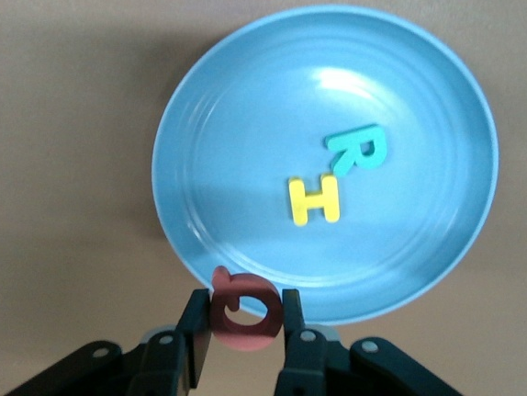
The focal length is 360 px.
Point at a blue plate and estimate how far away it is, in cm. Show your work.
Position in the image: (307, 74)
Opposite edges: (168, 104), (486, 215)
Size in the image = sqrt((486 - 168)^2 + (215 - 104)^2) = 337 px
True size ≈ 19.2 cm
Depth = focal length * true size / size in the image = 360 * 19.2 / 337 = 20.5 cm
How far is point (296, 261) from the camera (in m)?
0.242
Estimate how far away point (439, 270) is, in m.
0.224
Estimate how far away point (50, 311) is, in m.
0.276
